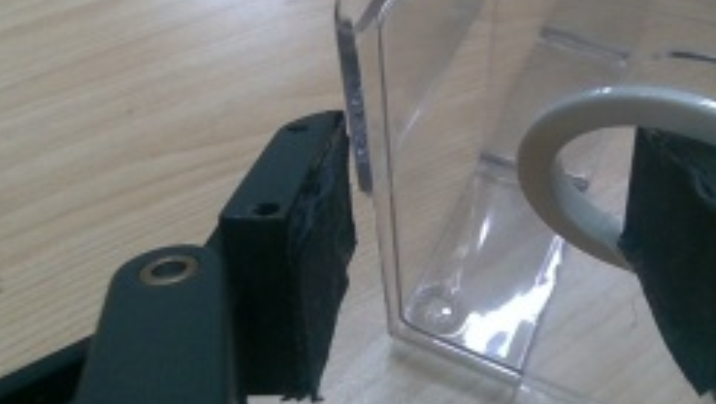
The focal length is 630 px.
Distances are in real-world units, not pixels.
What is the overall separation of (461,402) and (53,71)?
0.212 metres

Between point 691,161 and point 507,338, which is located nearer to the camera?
point 691,161

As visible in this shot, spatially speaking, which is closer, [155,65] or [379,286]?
[379,286]

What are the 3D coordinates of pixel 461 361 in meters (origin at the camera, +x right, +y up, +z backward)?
(0.032, -0.049, -0.194)

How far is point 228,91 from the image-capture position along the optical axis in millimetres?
264

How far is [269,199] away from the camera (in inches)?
3.30

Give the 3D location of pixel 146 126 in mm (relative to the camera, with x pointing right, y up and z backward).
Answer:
(-80, 30, -257)

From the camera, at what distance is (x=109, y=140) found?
0.835 feet

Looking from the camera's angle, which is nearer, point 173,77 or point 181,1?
point 173,77

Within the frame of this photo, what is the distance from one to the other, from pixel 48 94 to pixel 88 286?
9.4cm

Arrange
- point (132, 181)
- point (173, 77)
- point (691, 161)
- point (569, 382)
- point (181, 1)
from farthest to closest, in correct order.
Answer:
point (181, 1) → point (173, 77) → point (132, 181) → point (569, 382) → point (691, 161)

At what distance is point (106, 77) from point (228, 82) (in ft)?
0.165

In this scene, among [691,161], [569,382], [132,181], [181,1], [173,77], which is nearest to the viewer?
[691,161]

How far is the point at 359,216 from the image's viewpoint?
0.225 meters

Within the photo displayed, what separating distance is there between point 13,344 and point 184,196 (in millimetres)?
68

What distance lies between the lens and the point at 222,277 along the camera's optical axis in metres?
0.078

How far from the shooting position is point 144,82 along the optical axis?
0.270 meters

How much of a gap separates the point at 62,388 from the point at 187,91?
20.3 centimetres

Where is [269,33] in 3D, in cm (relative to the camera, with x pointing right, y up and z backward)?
(-3.8, 7.4, -28.2)

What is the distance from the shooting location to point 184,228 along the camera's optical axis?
0.229 meters

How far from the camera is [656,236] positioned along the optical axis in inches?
3.71

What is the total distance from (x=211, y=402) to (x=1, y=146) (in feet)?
0.764

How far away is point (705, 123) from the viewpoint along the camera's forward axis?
8.7 cm
